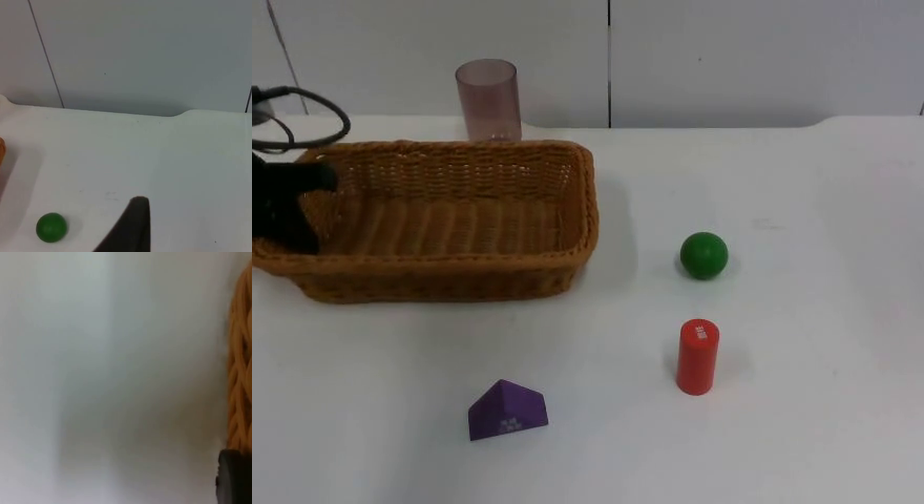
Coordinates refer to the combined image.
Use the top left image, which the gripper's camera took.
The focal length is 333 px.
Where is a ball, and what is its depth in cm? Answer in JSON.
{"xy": [51, 226], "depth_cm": 50.2}
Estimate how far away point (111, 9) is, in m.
0.566
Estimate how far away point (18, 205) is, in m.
0.564
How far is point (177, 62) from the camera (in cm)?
63.6
